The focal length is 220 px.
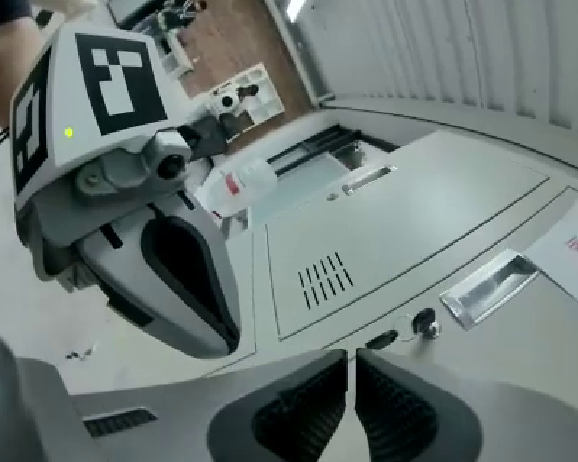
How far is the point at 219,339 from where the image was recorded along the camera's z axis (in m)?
0.13

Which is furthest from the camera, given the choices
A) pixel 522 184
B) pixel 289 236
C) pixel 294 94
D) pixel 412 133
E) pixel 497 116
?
pixel 294 94

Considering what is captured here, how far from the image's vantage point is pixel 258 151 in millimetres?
4054

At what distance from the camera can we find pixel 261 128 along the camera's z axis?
4.66 meters

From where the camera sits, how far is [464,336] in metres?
0.13

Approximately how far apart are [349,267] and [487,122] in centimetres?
160.3

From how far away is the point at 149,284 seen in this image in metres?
0.11

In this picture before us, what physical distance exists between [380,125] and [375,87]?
0.62 meters

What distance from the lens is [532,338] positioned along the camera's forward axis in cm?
9.1

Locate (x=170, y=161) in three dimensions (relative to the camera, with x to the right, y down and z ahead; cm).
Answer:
(-7.2, -4.1, 12.9)

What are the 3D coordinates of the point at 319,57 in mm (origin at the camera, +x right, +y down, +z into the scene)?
(403, -3401, 3695)

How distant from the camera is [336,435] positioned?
0.435 feet

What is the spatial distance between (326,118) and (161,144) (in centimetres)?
433.4

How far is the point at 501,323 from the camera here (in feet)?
0.38

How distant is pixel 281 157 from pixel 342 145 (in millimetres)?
1364

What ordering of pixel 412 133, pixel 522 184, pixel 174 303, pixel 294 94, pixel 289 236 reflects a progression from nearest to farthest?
1. pixel 174 303
2. pixel 522 184
3. pixel 289 236
4. pixel 412 133
5. pixel 294 94

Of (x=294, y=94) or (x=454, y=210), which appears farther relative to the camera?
(x=294, y=94)

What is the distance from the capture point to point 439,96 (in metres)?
1.47

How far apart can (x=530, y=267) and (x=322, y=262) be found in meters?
0.24

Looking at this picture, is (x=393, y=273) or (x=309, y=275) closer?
(x=393, y=273)

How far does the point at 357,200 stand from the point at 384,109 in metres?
2.47

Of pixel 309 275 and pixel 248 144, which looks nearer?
pixel 309 275

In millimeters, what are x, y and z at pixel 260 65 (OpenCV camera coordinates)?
(-750, -3321, 4026)
